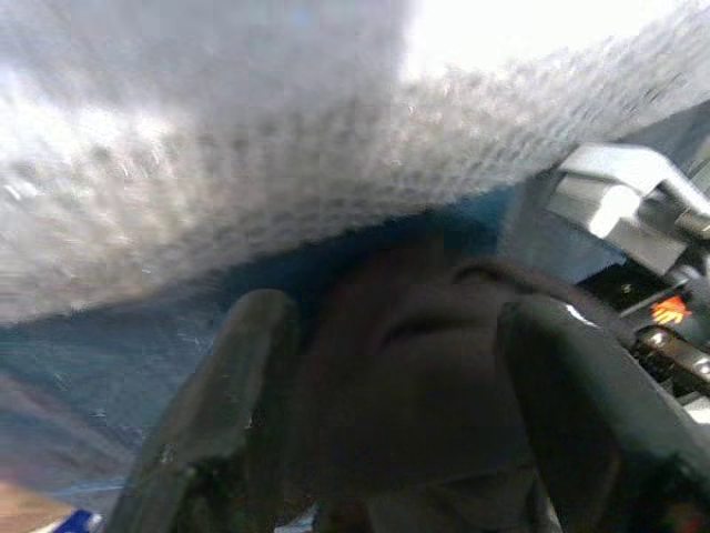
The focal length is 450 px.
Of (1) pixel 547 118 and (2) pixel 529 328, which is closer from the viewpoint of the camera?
(2) pixel 529 328

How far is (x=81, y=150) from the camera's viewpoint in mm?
86

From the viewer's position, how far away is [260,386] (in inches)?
2.57

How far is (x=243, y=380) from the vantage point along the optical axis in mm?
65

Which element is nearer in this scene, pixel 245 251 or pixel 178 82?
pixel 178 82

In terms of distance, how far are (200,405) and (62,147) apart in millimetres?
58

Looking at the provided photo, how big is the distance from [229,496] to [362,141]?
93 mm

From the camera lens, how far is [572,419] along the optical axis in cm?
6.9

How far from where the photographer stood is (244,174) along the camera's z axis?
114 millimetres

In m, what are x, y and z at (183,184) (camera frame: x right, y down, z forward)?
(-0.041, -0.019, 0.106)

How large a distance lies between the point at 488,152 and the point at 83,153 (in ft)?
0.405

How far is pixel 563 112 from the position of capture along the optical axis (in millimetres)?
156

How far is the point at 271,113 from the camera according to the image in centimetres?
10.0

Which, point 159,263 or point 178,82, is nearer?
point 178,82

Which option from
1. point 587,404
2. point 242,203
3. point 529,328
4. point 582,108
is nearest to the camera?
point 587,404

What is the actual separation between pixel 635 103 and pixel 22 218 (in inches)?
8.05

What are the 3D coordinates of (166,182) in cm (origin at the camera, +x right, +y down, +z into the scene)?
(-4.4, -1.9, 10.3)

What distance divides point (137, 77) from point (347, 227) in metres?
0.092

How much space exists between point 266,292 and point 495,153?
10.7 centimetres

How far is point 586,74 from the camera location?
144 mm

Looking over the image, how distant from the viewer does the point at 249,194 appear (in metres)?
0.122

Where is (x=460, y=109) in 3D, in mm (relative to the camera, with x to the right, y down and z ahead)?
(29, -45, 129)

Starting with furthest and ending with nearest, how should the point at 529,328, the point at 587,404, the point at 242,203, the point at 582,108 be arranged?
the point at 582,108 > the point at 242,203 > the point at 529,328 > the point at 587,404
